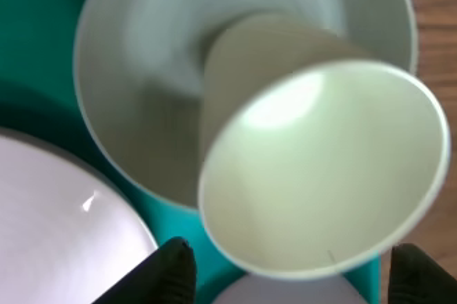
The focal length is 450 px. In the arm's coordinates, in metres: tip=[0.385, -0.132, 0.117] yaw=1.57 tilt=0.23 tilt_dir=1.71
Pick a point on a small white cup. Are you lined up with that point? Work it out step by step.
Small white cup: pixel (321, 170)
Spot straight below the gripper: (232, 67)
Gap right in the image ≈ 0.028 m
Gap up in the image ≈ -0.027 m
Image right, in the arm's axes = (cos(yaw), sin(yaw)) = (cos(1.57), sin(1.57)) = (0.001, 1.000)
Image up, in the arm's axes = (-sin(yaw), cos(yaw)) = (-1.000, 0.001)
Move = gap right · image right + gap up · image up = 0.028 · (0.001, 1.000) + (-0.027) · (-1.000, 0.001) = (0.027, 0.028) m
Goal = tip + move = (0.385, -0.132) + (0.027, 0.028) = (0.412, -0.104) m
Length of the move = √(0.027² + 0.028²) = 0.039 m
Lined up (within 0.02 m)? 0.039 ≥ 0.02, so no
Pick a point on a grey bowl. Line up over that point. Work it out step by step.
Grey bowl: pixel (140, 4)
Spot straight below the gripper: (232, 67)
Gap right in the image ≈ -0.036 m
Gap up in the image ≈ 0.032 m
Image right, in the arm's axes = (cos(yaw), sin(yaw)) = (cos(1.57), sin(1.57)) = (0.001, 1.000)
Image up, in the arm's axes = (-sin(yaw), cos(yaw)) = (-1.000, 0.001)
Move = gap right · image right + gap up · image up = -0.036 · (0.001, 1.000) + 0.032 · (-1.000, 0.001) = (-0.032, -0.036) m
Goal = tip + move = (0.385, -0.132) + (-0.032, -0.036) = (0.353, -0.168) m
Length of the move = √((-0.032)² + (-0.036)²) = 0.048 m
Lined up already (within 0.02 m)? 0.048 ≥ 0.02, so no
